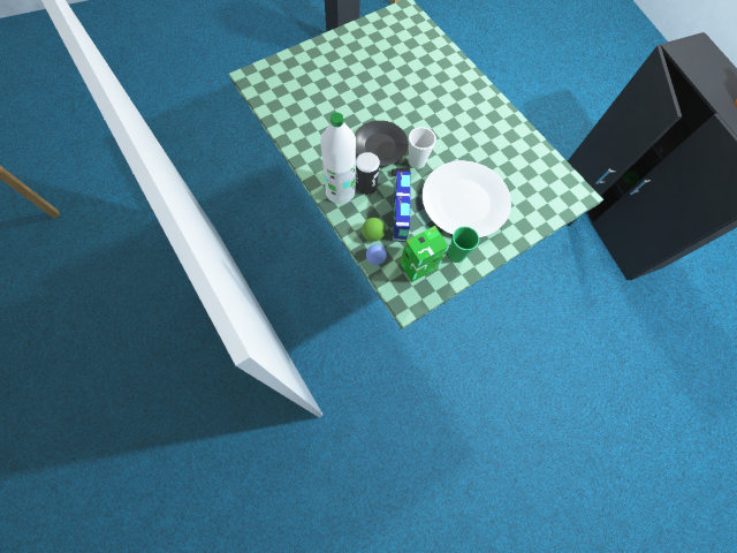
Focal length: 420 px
the cup near x=464, y=241 / the plate near x=381, y=141 distance	0.4 m
line length the bottle near x=339, y=160 to point x=411, y=280	0.4 m
dist point x=648, y=326 to point x=508, y=282	0.7 m
point x=329, y=187 → point x=662, y=426 length	1.8 m
point x=508, y=282 camera depth	2.1 m
point x=381, y=228–point x=379, y=136 distance	0.4 m
point x=662, y=426 vs the bottle near x=339, y=160 farther	point x=662, y=426
